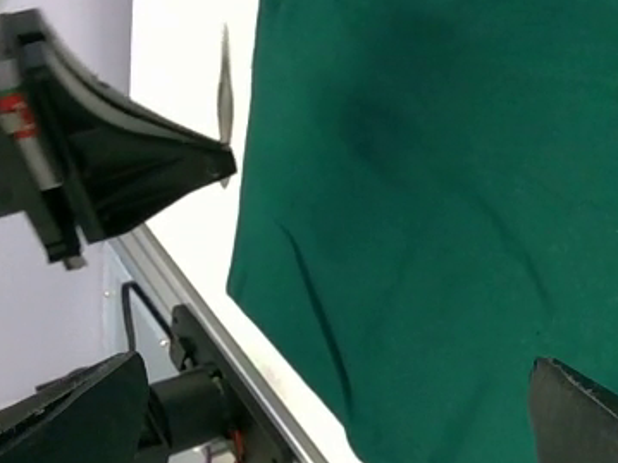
**Question:** Range to the surface at x=358, y=55?
**Answer:** That's 14.6 inches.

**Question:** camera to the surface at x=491, y=216 distance pls
**Answer:** Approximately 12.2 inches.

**Question:** Given the surface at x=603, y=4 and the surface at x=522, y=216, return the one closer to the camera.
**Answer:** The surface at x=603, y=4, by the look of it.

**Question:** Straight-line distance, the surface at x=284, y=451 to the surface at x=522, y=216?
**Answer:** The distance is about 11.8 inches.

